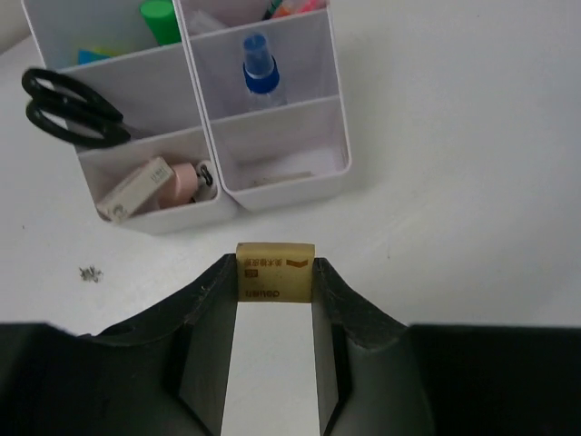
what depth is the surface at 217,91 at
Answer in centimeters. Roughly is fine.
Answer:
28 centimeters.
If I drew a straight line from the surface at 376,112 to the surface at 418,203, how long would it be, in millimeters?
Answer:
94 millimeters.
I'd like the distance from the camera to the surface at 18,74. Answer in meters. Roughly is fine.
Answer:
0.37 meters.
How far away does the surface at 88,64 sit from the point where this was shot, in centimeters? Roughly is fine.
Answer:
23 centimeters.
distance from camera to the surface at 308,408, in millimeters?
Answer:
292 millimeters.
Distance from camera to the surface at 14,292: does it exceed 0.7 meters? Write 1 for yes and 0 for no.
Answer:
0
